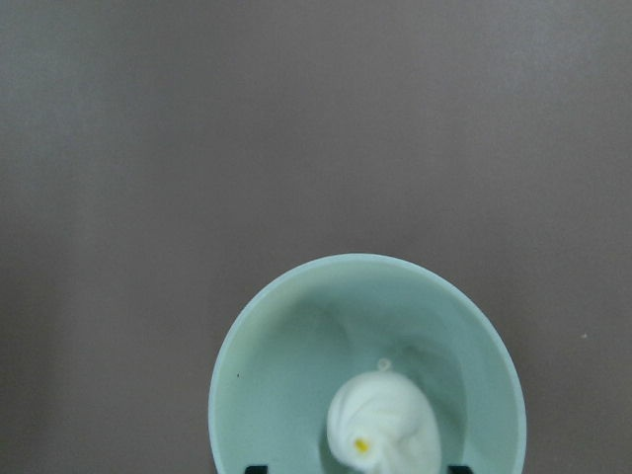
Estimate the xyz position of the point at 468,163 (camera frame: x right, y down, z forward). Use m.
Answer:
(0.082, -0.039, 0.246)

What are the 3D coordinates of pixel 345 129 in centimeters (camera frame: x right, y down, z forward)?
(1.7, -6.1, 26.2)

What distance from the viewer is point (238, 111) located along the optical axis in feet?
0.908

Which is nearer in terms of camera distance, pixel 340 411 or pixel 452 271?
pixel 340 411

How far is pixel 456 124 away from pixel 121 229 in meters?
0.205

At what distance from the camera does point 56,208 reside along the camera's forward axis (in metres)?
0.288

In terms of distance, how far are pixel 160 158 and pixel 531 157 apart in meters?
0.214

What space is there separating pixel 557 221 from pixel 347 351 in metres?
0.126

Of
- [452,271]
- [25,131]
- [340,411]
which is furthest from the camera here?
[25,131]

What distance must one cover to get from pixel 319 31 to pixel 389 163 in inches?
3.78

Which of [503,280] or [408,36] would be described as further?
[408,36]

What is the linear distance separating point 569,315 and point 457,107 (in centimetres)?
12.4

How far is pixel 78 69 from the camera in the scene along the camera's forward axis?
1.008 ft

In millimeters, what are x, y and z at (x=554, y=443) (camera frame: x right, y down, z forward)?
(115, 100, 218)

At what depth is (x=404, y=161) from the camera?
25.2cm

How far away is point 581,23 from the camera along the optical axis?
25.0 cm

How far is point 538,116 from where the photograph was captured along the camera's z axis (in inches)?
9.64

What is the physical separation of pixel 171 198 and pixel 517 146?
0.199 m

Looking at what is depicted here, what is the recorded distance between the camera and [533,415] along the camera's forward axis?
0.221m

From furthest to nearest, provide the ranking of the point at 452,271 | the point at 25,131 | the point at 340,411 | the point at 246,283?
the point at 25,131 → the point at 246,283 → the point at 452,271 → the point at 340,411

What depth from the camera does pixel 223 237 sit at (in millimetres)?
264

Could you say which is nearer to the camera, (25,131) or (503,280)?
(503,280)

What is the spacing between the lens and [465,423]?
0.695 feet
